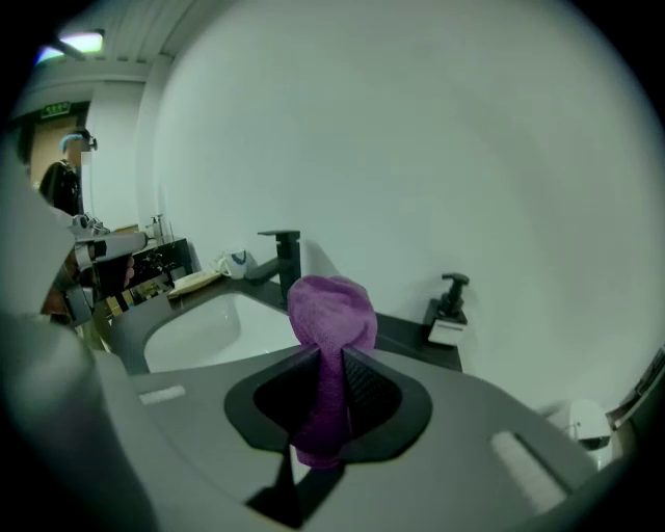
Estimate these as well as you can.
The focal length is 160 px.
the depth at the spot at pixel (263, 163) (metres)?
0.363 m.

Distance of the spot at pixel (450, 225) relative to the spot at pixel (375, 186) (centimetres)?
16.1 cm.

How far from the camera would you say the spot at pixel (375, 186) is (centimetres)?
28.2 cm.

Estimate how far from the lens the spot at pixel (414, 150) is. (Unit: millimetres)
227 mm.

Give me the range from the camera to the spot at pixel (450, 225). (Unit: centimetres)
24.8 cm.

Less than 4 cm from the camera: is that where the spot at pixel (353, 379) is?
No.

